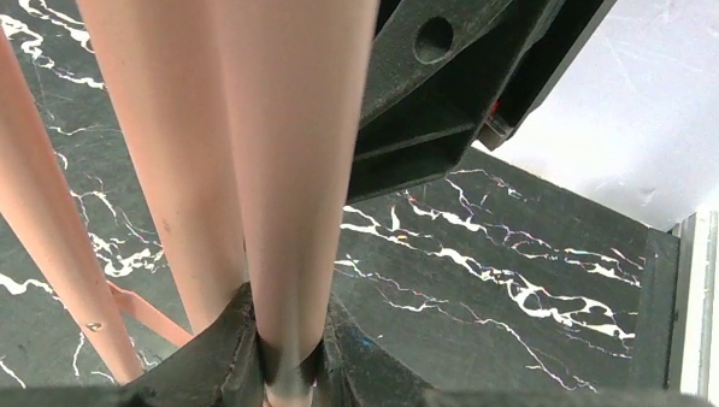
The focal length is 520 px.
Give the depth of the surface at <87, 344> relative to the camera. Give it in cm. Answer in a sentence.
The surface at <87, 344> is at a depth of 29.2 cm.
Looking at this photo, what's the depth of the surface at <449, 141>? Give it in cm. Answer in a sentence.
From the lens, the surface at <449, 141> is about 16.3 cm away.
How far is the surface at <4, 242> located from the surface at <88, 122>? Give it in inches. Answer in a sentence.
A string stretched from the surface at <4, 242> to the surface at <88, 122> would measure 4.6 in.
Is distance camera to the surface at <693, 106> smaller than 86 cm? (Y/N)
Y
